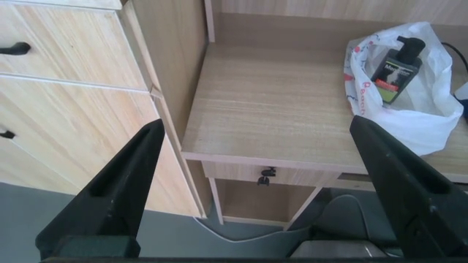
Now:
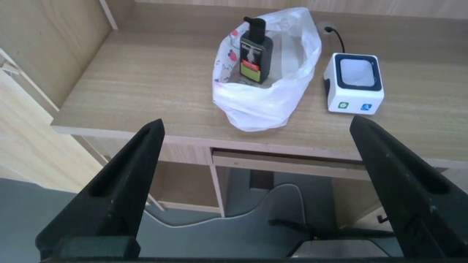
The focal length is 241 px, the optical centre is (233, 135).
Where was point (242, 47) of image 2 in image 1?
[385, 67]
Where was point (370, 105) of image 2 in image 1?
out of view
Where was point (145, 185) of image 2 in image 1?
on the gripper
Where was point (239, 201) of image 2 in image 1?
hidden
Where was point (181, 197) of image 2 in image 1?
[246, 212]
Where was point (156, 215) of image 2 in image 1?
[215, 229]
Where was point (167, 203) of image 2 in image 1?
[229, 217]
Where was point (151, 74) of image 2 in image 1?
[270, 92]
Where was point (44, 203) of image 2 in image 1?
hidden
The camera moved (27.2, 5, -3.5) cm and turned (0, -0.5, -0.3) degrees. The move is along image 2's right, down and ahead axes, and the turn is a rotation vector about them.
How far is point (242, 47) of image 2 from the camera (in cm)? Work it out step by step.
Match in image 1: (385, 67)
Lens distortion: small
Corrected for the turn = (385, 67) rotated by (0, 0.5, 0.3) degrees = (388, 67)
Disparity in x = 388 - 242 = 146 px
Pixels from centre = 388 - 233 = 155 px
Depth = (focal length * move right - pixels from centre * move ahead) / disparity = (241 * 27.2 - 155 * (-3.5)) / 146 = (6555.2 - (-542.5)) / 146 = 7097.7 / 146 = 48.6 cm
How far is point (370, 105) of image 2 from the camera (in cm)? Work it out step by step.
Match in image 1: out of view, so can't triangulate
Depth by eye: about 46.6 cm
